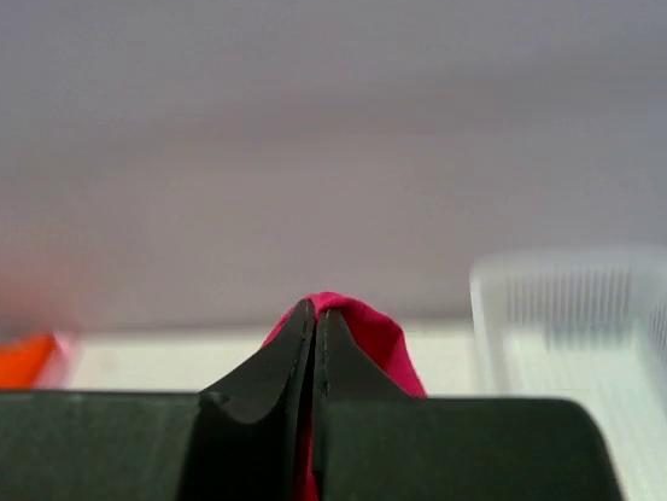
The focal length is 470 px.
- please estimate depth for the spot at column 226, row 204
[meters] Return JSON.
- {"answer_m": 0.655}
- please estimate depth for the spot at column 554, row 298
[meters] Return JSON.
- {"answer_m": 0.654}
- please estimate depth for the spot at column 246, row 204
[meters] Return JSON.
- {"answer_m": 0.651}
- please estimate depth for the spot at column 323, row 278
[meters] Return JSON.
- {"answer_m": 0.724}
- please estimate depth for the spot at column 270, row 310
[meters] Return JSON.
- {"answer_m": 0.784}
